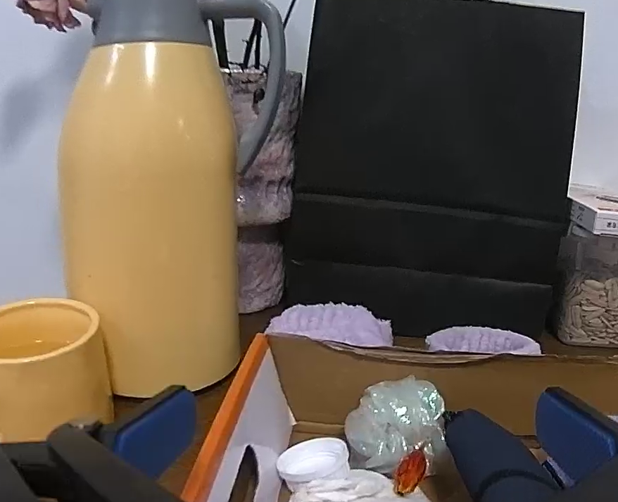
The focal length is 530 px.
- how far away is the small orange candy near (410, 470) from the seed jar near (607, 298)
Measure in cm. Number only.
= 31.8
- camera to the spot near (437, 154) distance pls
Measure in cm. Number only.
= 45.9
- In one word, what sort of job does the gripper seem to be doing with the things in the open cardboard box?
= Sorting
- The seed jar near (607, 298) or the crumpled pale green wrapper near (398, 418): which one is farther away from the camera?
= seed jar
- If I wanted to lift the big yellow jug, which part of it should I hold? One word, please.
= Handle
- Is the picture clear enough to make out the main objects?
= Yes, the main objects are easy to make out, though the image is a little soft.
